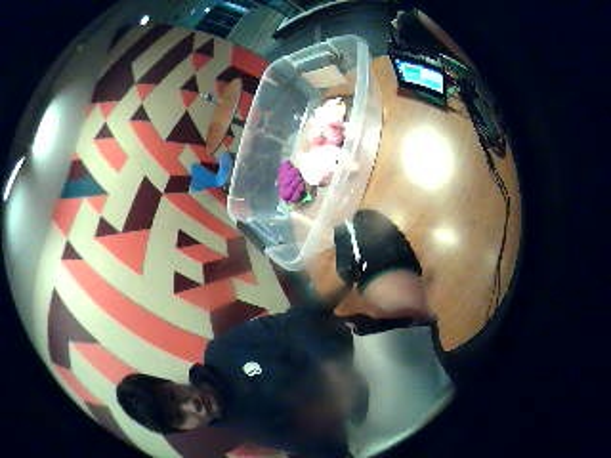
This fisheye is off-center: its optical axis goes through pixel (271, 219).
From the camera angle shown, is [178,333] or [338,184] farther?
[178,333]

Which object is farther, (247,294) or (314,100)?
(247,294)

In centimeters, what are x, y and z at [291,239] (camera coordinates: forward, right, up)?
(34.0, 4.7, -4.8)

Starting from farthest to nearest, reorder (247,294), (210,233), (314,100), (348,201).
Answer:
(210,233) > (247,294) > (314,100) > (348,201)

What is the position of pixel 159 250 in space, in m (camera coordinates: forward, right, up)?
(1.213, -1.089, -0.314)

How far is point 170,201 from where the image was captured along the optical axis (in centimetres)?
167.6

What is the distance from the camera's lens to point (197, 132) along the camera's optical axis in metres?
1.898

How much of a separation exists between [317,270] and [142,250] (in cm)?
153.2

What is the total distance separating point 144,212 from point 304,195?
5.879ft

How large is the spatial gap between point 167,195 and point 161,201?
13.3cm

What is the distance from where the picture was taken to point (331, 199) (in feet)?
0.574

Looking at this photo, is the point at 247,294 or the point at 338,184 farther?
the point at 247,294

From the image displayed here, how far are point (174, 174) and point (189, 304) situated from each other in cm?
177.2

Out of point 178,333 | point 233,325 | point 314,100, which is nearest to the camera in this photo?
point 314,100

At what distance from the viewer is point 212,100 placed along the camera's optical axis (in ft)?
3.641

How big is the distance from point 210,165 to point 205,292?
1.886 meters

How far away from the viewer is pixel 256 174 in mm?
421

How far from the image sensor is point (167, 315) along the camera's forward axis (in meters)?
0.836

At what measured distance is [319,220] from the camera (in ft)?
0.600

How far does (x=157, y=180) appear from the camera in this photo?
1681mm

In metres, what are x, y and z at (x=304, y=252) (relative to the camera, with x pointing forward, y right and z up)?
(0.204, 0.048, -0.048)

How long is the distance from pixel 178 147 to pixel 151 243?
4.627 feet

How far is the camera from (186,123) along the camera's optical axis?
1736mm
